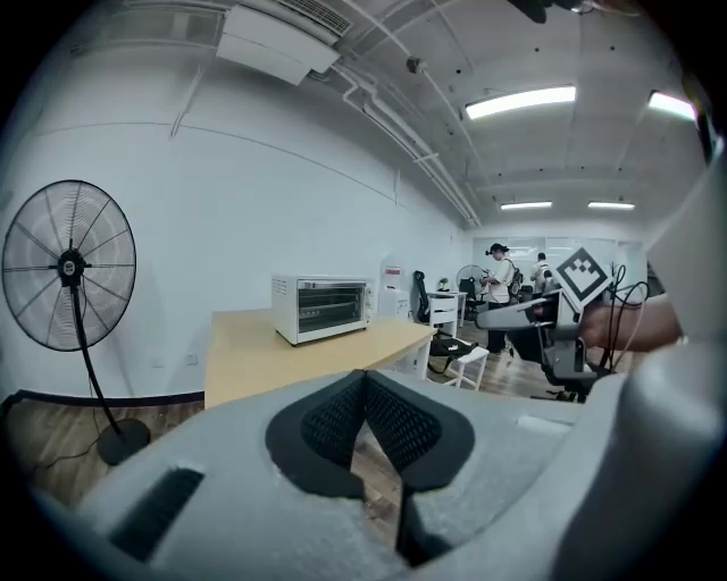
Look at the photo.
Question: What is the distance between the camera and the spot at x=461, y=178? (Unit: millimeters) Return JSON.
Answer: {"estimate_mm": 3251}

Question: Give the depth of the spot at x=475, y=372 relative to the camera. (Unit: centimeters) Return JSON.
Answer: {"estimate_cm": 165.2}

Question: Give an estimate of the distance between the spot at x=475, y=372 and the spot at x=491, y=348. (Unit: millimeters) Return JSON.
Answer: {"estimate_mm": 768}

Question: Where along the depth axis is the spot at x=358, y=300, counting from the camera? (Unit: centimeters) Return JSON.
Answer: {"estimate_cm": 82.2}

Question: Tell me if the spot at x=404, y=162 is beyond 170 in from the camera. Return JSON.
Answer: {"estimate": false}

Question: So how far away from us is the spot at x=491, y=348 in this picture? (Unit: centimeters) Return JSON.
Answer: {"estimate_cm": 212.1}

